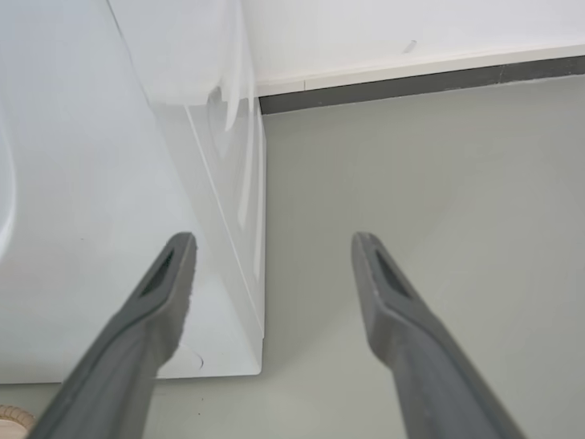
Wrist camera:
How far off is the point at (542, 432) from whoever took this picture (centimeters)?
41.5 cm
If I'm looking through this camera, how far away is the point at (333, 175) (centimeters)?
71.7 cm
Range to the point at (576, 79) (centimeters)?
81.8 cm
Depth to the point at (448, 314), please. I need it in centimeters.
51.4 cm
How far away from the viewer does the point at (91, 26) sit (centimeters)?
15.9 cm
